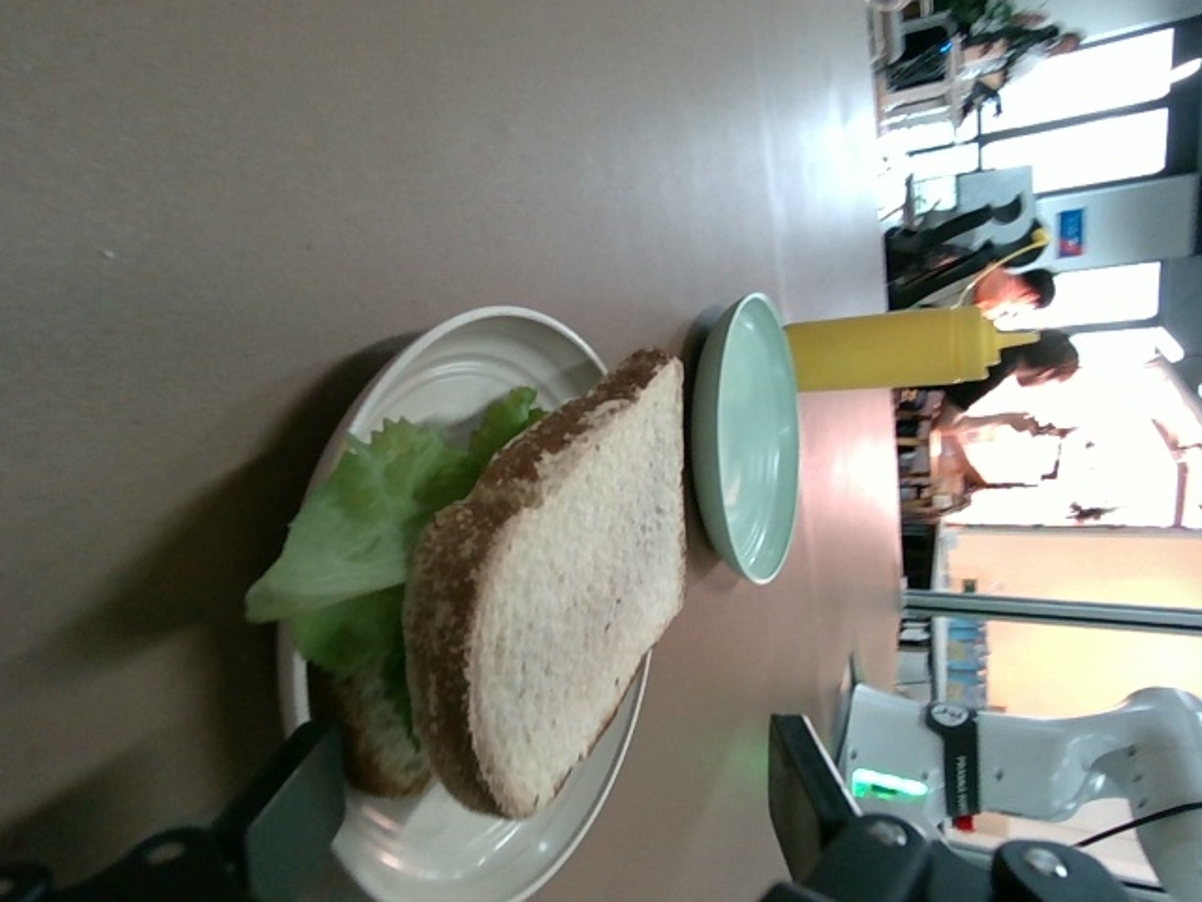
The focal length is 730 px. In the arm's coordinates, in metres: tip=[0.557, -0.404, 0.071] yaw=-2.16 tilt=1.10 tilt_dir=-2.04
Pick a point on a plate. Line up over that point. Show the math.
Plate: pixel (416, 850)
Going straight down, the gripper lands at: (493, 722)
Gap right in the picture ≈ 0.027 m, ignoring height (the point only appears left of the landing spot because of the viewpoint)
Gap up in the picture ≈ -0.054 m
Picture right, in the arm's axes = (cos(yaw), sin(yaw)) = (cos(-2.16), sin(-2.16)) = (-0.556, -0.831)
Picture up, in the arm's axes = (-sin(yaw), cos(yaw)) = (0.831, -0.556)
Move = gap right * picture right + gap up * picture up = 0.027 * (-0.556, -0.831) + (-0.054) * (0.831, -0.556) = (-0.060, 0.008) m
New position = tip + move = (0.557, -0.404) + (-0.060, 0.008) = (0.497, -0.396) m
Distance to move = sqrt((-0.060)^2 + 0.008^2) = 0.061 m
Lined up before the move (within 0.02 m)? 0.061 >= 0.02, so no
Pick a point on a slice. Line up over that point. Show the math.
Slice: pixel (549, 577)
Going straight down, the gripper lands at: (493, 722)
Gap right in the picture ≈ 0.023 m
Gap up in the picture ≈ 0.031 m
Picture right, in the arm's axes = (cos(yaw), sin(yaw)) = (cos(-2.16), sin(-2.16)) = (-0.556, -0.831)
Picture up, in the arm's axes = (-sin(yaw), cos(yaw)) = (0.831, -0.556)
Move = gap right * picture right + gap up * picture up = 0.023 * (-0.556, -0.831) + 0.031 * (0.831, -0.556) = (0.013, -0.036) m
New position = tip + move = (0.557, -0.404) + (0.013, -0.036) = (0.570, -0.440) m
Distance to move = sqrt(0.013^2 + (-0.036)^2) = 0.038 m
Lined up before the move (within 0.02 m)? 0.038 >= 0.02, so no
